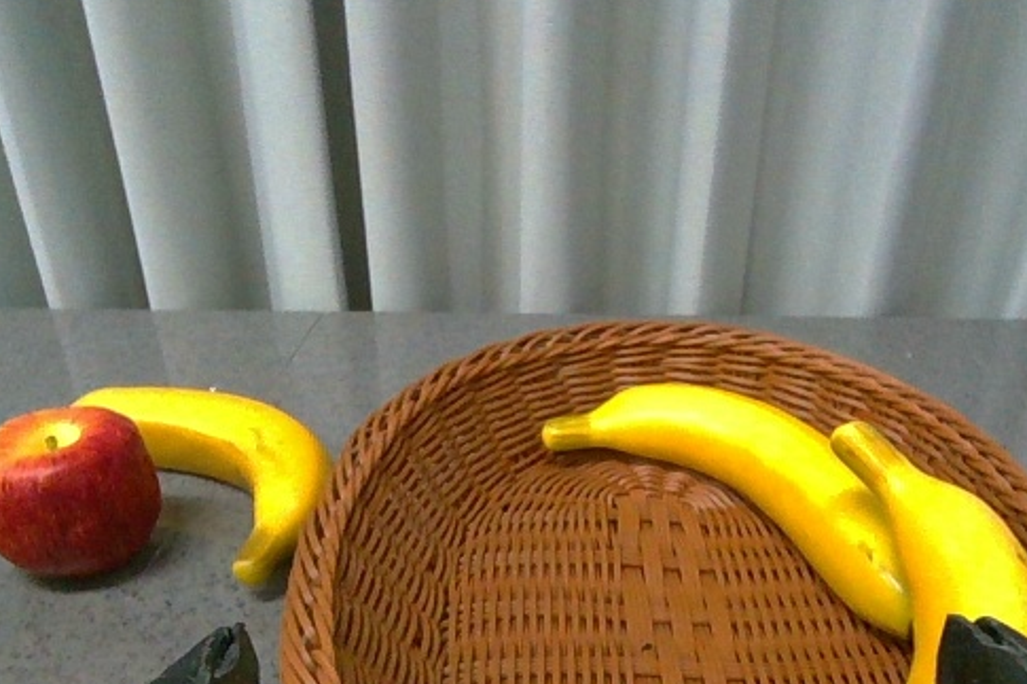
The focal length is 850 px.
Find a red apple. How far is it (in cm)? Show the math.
Location: (66, 475)
Opposite edges: (66, 407), (66, 574)
Size in the image = 574 − 407 = 167 px
Physical size ≈ 7.1 cm
Distance from the camera = focal length × physical size / size in the image = 850 × 7.1 / 167 = 36.1 cm
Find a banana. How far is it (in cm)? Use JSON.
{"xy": [240, 441], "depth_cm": 39.2}
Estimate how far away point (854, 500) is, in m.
0.32
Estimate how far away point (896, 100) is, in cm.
56.3
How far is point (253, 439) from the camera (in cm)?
38.9
